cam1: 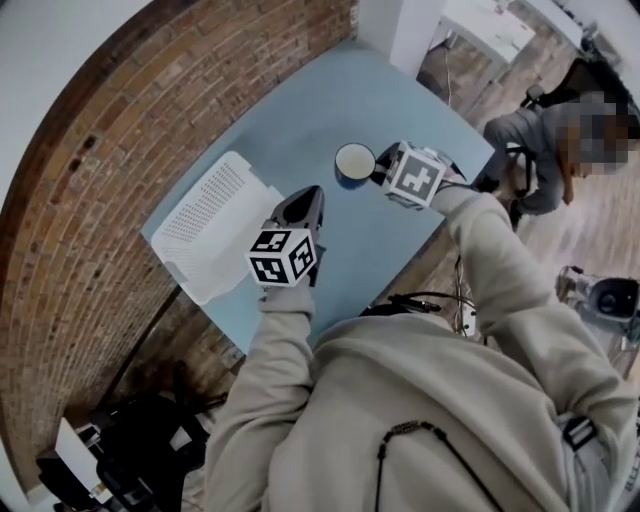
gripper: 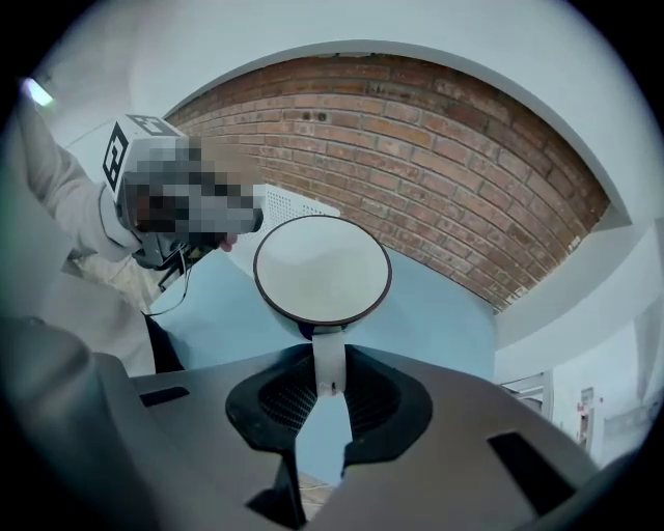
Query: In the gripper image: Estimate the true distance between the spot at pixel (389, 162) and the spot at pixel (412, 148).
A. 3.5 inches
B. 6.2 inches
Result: A
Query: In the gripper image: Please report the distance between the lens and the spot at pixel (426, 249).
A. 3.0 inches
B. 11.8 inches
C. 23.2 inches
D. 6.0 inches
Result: C
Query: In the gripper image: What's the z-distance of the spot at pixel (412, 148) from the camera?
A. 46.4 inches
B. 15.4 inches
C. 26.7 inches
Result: B
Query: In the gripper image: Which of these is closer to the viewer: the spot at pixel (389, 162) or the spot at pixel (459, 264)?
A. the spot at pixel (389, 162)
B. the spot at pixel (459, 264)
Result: A
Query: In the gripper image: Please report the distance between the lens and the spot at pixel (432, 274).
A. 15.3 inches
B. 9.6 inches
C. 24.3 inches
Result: C
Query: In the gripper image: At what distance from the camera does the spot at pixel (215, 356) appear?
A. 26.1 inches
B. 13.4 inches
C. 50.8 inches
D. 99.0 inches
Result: B
